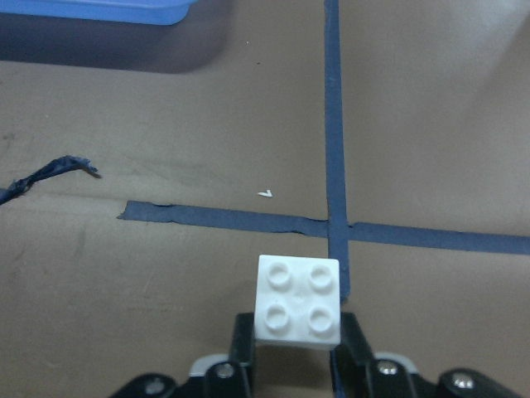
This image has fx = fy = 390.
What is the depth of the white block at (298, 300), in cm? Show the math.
Real size ≈ 3.2 cm
Edge pixels: (296, 345), (301, 258)
Apparent size = √((301 - 296)² + (345 - 258)²) = 87 px
Depth = focal length · real size / apparent size = 390 · 3.2 / 87 = 14.3 cm
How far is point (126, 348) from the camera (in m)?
0.158
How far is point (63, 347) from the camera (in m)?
0.156
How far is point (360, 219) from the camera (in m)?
0.193
